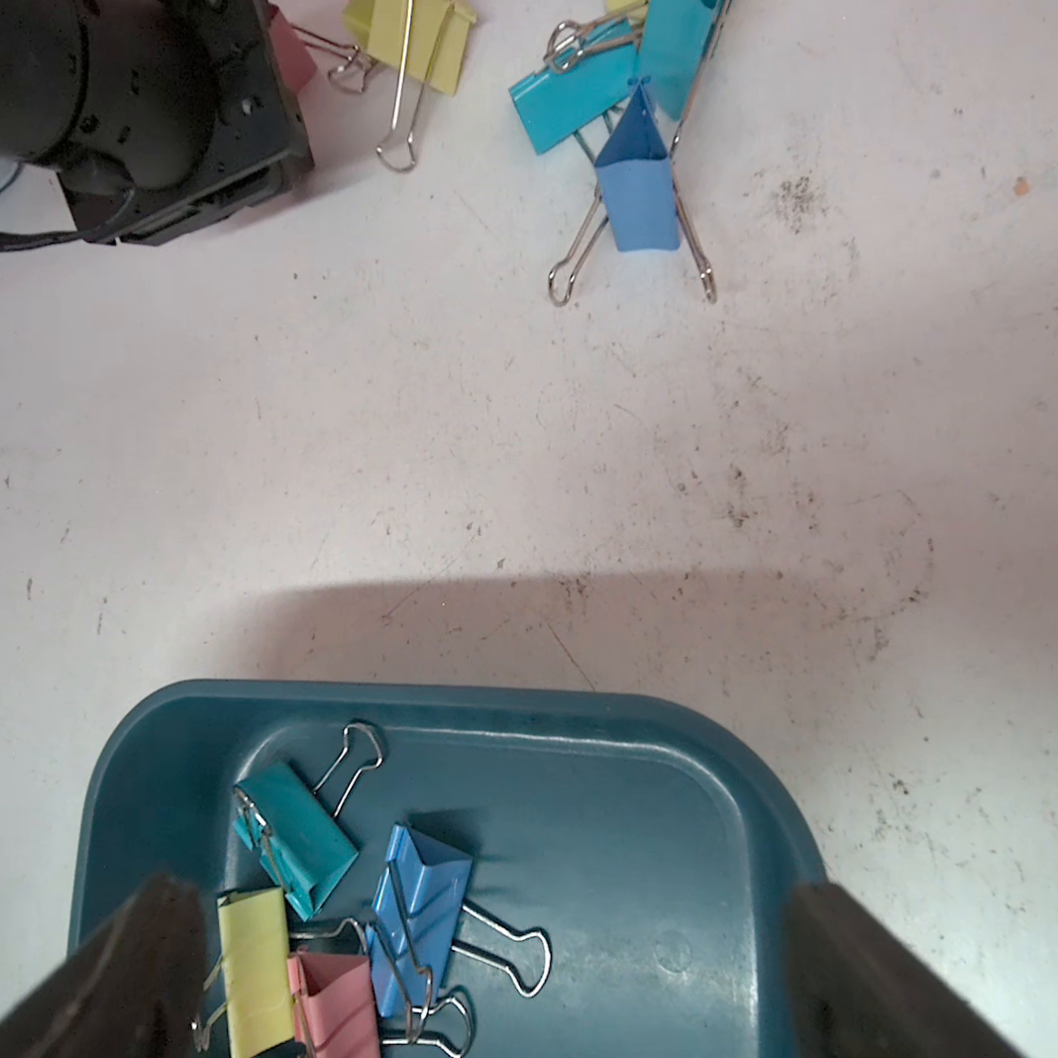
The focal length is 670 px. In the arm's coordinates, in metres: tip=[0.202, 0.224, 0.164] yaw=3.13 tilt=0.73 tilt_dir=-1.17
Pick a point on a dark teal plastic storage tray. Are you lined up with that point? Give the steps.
Dark teal plastic storage tray: pixel (638, 839)
Spot straight below the gripper: (652, 781)
Gap right in the image ~ -0.006 m
Gap up in the image ~ -0.018 m
Image right, in the arm's axes = (cos(yaw), sin(yaw)) = (cos(3.13), sin(3.13)) = (-1.000, 0.012)
Image up, in the arm's axes = (-sin(yaw), cos(yaw)) = (-0.012, -1.000)
Move = gap right * image right + gap up * image up = -0.006 * (-1.000, 0.012) + (-0.018) * (-0.012, -1.000) = (0.006, 0.018) m
Goal = tip + move = (0.202, 0.224) + (0.006, 0.018) = (0.208, 0.242) m
Length of the move = sqrt(0.006**2 + 0.018**2) = 0.019 m
Lined up (within 0.02 m)? 0.019 < 0.02, so yes
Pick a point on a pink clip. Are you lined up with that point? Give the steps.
Pink clip: pixel (334, 1005)
Spot straight below the gripper: (652, 781)
Gap right in the image ~ -0.117 m
Gap up in the image ~ -0.078 m
Image right, in the arm's axes = (cos(yaw), sin(yaw)) = (cos(3.13), sin(3.13)) = (-1.000, 0.012)
Image up, in the arm's axes = (-sin(yaw), cos(yaw)) = (-0.012, -1.000)
Move = gap right * image right + gap up * image up = -0.117 * (-1.000, 0.012) + (-0.078) * (-0.012, -1.000) = (0.118, 0.077) m
Goal = tip + move = (0.202, 0.224) + (0.118, 0.077) = (0.320, 0.301) m
Length of the move = sqrt(0.118**2 + 0.077**2) = 0.141 m
Lined up (within 0.02 m)? 0.141 >= 0.02, so no
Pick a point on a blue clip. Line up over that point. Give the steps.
Blue clip: pixel (631, 162)
Spot straight below the gripper: (652, 781)
Gap right in the image ~ 0.005 m, after correcting for the viewing angle (in raw pixels, the point is left of the landing spot)
Gap up in the image ~ 0.197 m
Image right, in the arm's axes = (cos(yaw), sin(yaw)) = (cos(3.13), sin(3.13)) = (-1.000, 0.012)
Image up, in the arm's axes = (-sin(yaw), cos(yaw)) = (-0.012, -1.000)
Move = gap right * image right + gap up * image up = 0.005 * (-1.000, 0.012) + 0.197 * (-0.012, -1.000) = (-0.007, -0.197) m
Goal = tip + move = (0.202, 0.224) + (-0.007, -0.197) = (0.195, 0.027) m
Length of the move = sqrt((-0.007)**2 + (-0.197)**2) = 0.197 m
Lined up before moving (within 0.02 m)? 0.197 >= 0.02, so no
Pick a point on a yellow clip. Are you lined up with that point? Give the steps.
Yellow clip: pixel (373, 14)
Spot straight below the gripper: (652, 781)
Gap right in the image ~ -0.099 m
Gap up in the image ~ 0.288 m
Image right, in the arm's axes = (cos(yaw), sin(yaw)) = (cos(3.13), sin(3.13)) = (-1.000, 0.012)
Image up, in the arm's axes = (-sin(yaw), cos(yaw)) = (-0.012, -1.000)
Move = gap right * image right + gap up * image up = -0.099 * (-1.000, 0.012) + 0.288 * (-0.012, -1.000) = (0.096, -0.289) m
Goal = tip + move = (0.202, 0.224) + (0.096, -0.289) = (0.298, -0.065) m
Length of the move = sqrt(0.096**2 + (-0.289)**2) = 0.305 m
Lined up (within 0.02 m)? 0.305 >= 0.02, so no
